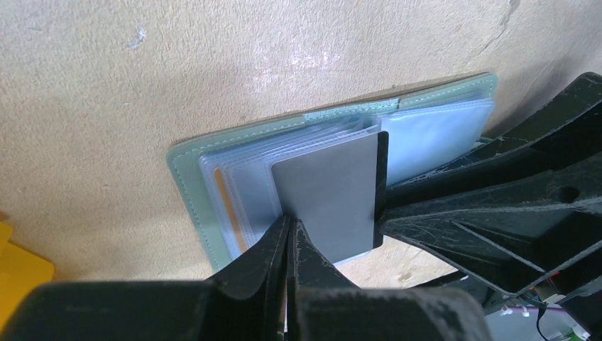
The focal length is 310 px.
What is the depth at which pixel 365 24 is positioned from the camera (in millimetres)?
116

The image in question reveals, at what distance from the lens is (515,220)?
5.65 inches

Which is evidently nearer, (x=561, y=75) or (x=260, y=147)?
(x=260, y=147)

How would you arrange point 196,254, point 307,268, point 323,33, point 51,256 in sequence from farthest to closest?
point 196,254, point 51,256, point 323,33, point 307,268

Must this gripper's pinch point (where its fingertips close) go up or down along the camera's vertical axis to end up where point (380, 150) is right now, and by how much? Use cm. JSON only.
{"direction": "up", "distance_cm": 3.5}

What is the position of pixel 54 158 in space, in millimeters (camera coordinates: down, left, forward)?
(-5, 90, 108)

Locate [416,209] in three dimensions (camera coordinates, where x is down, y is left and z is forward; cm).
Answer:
(1.8, -5.6, 15.3)

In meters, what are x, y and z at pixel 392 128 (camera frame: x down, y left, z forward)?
(-0.021, -0.041, 0.144)

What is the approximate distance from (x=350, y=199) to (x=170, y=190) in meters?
0.08

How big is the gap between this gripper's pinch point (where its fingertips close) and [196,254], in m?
0.06

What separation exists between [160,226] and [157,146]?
44mm

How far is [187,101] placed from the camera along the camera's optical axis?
0.366 feet

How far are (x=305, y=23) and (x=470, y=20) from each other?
0.07 meters

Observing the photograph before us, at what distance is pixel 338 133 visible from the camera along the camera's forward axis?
0.13 meters

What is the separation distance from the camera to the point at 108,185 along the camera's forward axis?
0.399 feet

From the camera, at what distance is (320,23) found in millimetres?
110

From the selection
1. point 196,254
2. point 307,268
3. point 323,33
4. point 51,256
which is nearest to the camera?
point 307,268

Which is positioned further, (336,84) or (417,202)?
(417,202)

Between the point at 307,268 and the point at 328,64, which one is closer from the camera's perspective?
the point at 307,268

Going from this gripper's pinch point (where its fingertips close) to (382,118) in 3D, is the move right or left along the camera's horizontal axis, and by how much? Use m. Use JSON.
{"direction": "right", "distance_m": 0.043}

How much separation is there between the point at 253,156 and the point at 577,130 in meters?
0.15

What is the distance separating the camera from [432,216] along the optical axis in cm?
15.0

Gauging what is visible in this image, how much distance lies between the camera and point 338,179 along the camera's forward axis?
145 millimetres

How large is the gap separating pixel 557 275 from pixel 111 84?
0.22m

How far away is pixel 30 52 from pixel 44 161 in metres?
0.04

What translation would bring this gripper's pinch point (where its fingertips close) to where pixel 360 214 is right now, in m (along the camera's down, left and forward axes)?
(-0.002, -0.037, 0.015)

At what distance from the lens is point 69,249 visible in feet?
0.44
